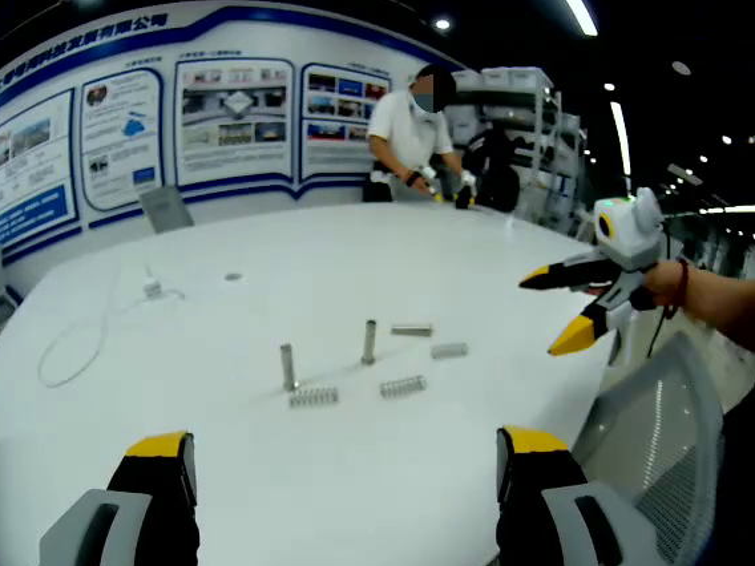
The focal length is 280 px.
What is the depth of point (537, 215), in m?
2.02
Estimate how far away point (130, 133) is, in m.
1.32
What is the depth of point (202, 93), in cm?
146.3
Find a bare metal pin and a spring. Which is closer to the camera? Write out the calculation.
Bare metal pin: pixel (367, 360), depth: about 33.8 cm
Spring: pixel (311, 395), depth: about 29.3 cm
Compare the depths: 29.3 < 33.8
Answer: spring
